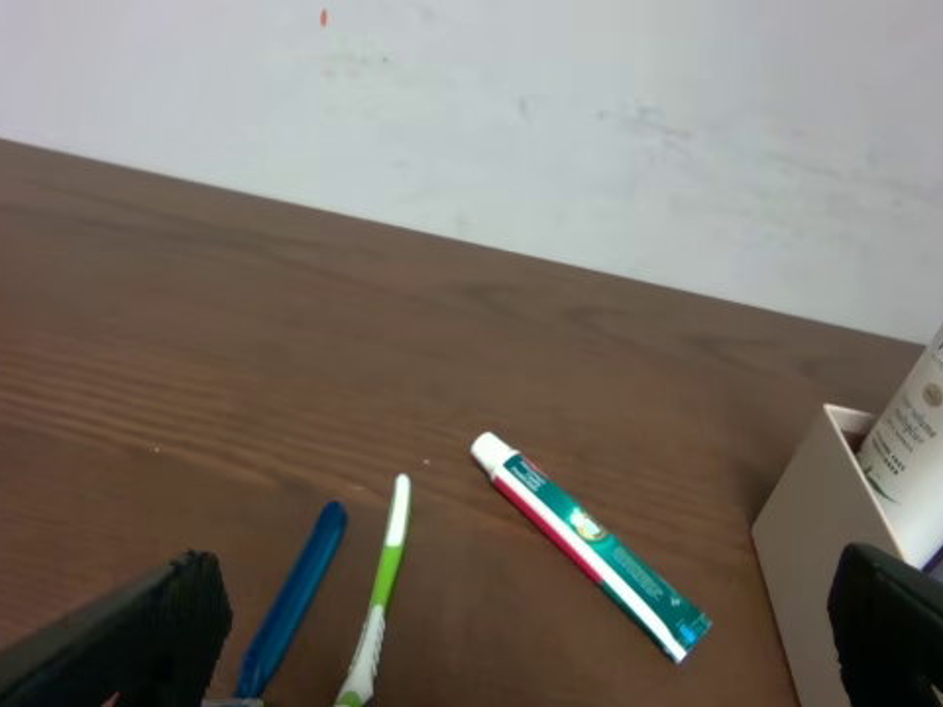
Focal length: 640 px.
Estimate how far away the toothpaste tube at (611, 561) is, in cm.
31.0
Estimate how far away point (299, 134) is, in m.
0.57
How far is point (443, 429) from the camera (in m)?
0.38
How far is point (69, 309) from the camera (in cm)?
39.9
